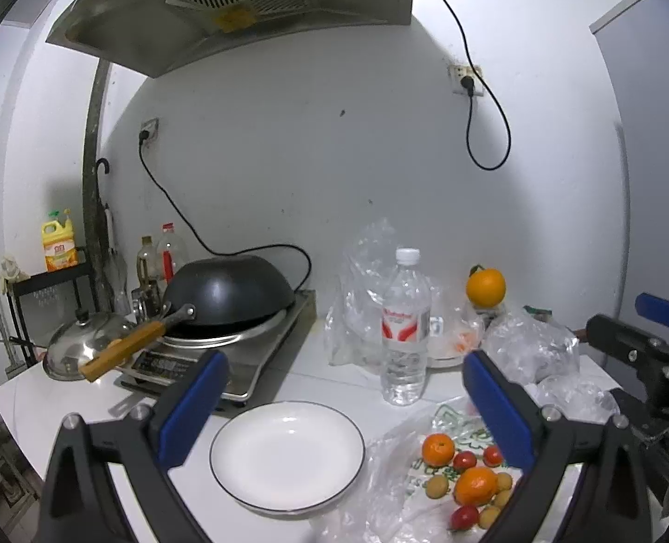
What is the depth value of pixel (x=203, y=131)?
about 715 mm
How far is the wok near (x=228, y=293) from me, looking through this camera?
about 494 mm
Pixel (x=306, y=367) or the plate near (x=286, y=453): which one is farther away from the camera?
pixel (x=306, y=367)
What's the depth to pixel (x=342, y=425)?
about 314 mm
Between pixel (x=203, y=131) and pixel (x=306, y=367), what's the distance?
about 719 mm
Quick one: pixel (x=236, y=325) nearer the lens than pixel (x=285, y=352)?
yes
